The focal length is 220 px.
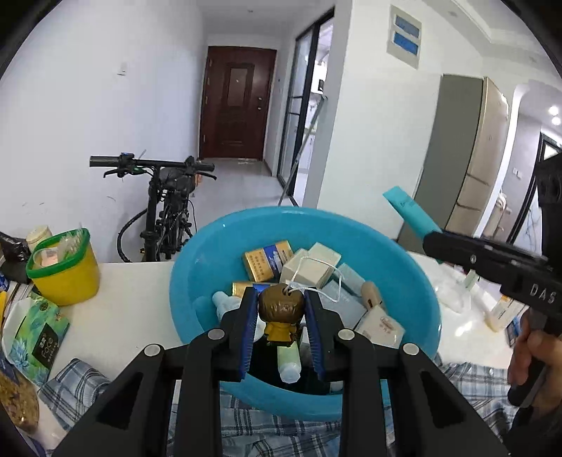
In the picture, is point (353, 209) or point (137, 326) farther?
point (353, 209)

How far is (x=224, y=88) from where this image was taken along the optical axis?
3020mm

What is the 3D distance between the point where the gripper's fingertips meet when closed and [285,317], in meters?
0.024

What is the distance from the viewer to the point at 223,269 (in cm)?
31.1

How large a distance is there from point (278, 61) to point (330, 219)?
147.88 inches

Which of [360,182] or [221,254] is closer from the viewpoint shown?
[221,254]

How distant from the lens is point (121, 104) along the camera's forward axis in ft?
2.426

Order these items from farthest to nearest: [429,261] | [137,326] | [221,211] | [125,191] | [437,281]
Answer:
1. [221,211]
2. [125,191]
3. [429,261]
4. [437,281]
5. [137,326]

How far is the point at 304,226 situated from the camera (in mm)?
395

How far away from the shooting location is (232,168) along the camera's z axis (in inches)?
134.70

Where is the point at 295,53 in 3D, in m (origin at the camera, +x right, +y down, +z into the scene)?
(0.203, -2.484, 2.134)

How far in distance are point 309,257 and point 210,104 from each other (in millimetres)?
3877

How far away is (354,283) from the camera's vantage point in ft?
1.121

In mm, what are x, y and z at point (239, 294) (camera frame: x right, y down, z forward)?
(-56, 77, 281)

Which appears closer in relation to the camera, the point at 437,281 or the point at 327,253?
the point at 327,253

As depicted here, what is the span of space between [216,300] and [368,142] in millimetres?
1506

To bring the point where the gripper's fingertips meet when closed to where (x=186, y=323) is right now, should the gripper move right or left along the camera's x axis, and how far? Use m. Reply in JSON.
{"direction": "left", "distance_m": 0.084}

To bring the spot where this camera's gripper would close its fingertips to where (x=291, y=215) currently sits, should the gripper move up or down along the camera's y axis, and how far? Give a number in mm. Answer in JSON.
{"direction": "up", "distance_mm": 74}

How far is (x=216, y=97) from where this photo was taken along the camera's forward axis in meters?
3.080

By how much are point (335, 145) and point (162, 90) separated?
1.457 metres

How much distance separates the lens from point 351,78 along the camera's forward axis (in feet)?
3.500

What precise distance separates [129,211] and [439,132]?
2334mm

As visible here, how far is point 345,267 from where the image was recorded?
0.366 metres

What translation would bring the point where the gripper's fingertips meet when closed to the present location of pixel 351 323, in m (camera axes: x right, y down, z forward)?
(0.083, 0.065, 0.098)

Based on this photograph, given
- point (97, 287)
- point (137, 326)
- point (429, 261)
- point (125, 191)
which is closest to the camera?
point (137, 326)

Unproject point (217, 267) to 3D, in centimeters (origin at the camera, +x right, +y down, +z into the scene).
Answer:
(-9.1, 4.3, 30.0)

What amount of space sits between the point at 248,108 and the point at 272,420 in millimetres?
4062
